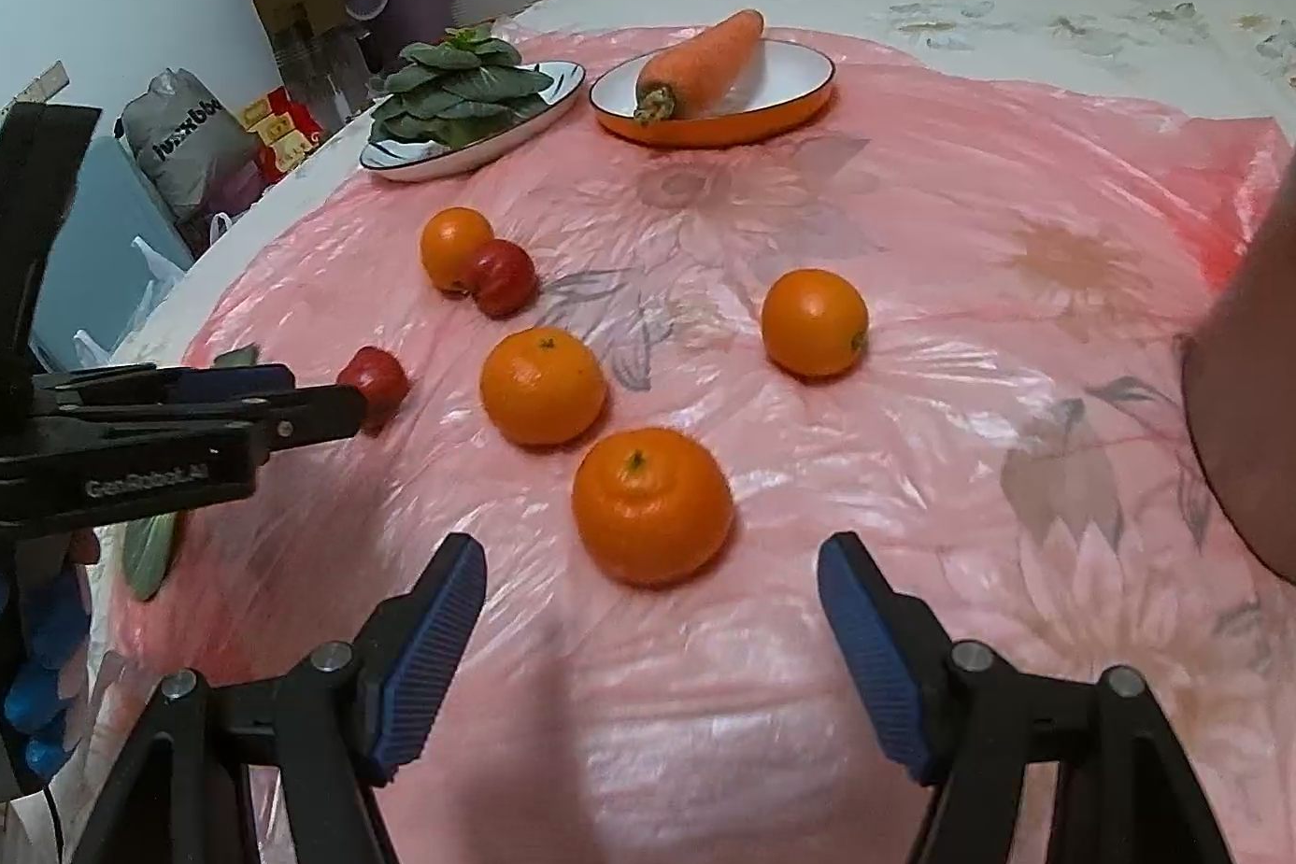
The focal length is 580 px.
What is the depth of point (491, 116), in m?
0.350
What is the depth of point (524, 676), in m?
0.143
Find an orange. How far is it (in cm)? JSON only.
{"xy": [655, 510], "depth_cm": 14.3}
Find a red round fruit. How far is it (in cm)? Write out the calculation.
Pixel: (499, 274)
Edges: (472, 298), (530, 257)
Span in the image = sqrt((530 - 472)^2 + (298 - 257)^2) = 71 px
Physical span: about 3.1 cm
Depth = focal length * physical span / span in the image = 580 * 3.1 / 71 = 25.3 cm
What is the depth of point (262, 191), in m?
1.256
